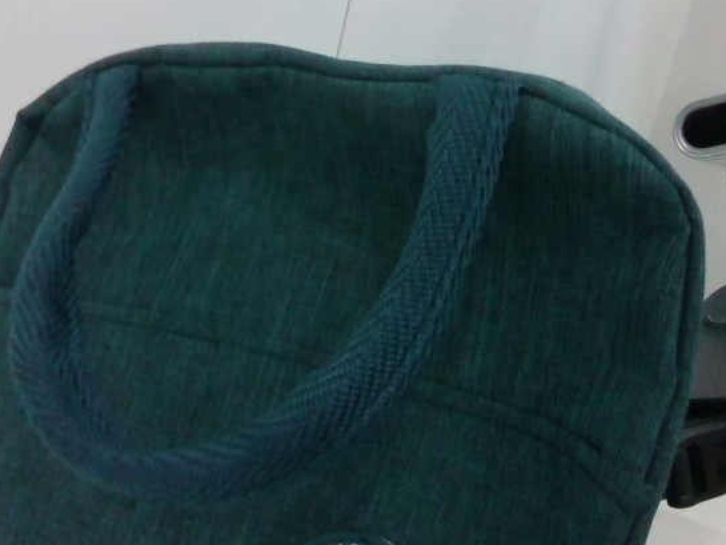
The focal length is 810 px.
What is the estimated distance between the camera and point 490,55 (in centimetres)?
91.1

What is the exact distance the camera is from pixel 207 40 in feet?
1.816

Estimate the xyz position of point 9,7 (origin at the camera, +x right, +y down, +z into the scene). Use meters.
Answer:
(-0.184, -0.138, 0.431)

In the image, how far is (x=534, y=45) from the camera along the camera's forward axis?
1.004 metres

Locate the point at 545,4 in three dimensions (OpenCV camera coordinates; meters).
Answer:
(0.221, -0.325, 0.993)

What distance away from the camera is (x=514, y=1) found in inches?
36.15

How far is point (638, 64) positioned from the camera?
55.68 inches

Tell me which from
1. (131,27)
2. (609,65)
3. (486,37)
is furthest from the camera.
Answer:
(609,65)

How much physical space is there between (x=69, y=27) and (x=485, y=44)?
1.746 ft

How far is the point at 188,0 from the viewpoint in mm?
529

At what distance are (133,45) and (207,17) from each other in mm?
64

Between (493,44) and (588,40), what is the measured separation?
1.029ft

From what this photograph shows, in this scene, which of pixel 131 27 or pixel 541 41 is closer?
pixel 131 27

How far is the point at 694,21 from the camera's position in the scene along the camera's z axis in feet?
5.297

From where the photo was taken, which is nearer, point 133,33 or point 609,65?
point 133,33

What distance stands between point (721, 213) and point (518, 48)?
813 millimetres

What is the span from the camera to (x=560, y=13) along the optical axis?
1039 mm

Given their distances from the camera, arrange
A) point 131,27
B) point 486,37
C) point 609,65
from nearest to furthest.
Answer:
point 131,27 → point 486,37 → point 609,65

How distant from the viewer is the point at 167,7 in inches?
20.32

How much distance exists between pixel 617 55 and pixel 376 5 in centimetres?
72.0

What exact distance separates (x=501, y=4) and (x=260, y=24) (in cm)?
39.4

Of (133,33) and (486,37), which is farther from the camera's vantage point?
(486,37)

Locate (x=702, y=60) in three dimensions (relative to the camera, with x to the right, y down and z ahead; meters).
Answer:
(0.670, -0.418, 1.613)
